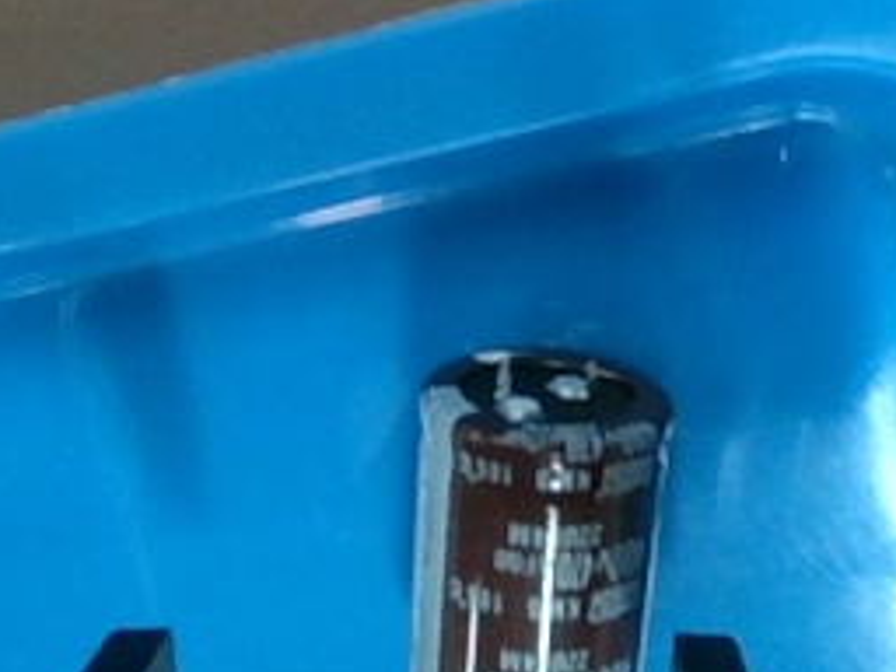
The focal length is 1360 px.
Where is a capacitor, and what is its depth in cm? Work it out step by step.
Position in the image: (544, 442)
Endpoints: (418, 563), (648, 573)
Size in the image = sqrt((648 - 418)^2 + (573 - 563)^2) = 230 px
Physical size ≈ 2.7 cm
Distance from the camera = focal length * physical size / size in the image = 1360 * 2.7 / 230 = 16.0 cm
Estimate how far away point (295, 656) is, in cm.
19.4
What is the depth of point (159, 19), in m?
0.177
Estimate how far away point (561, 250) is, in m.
0.173
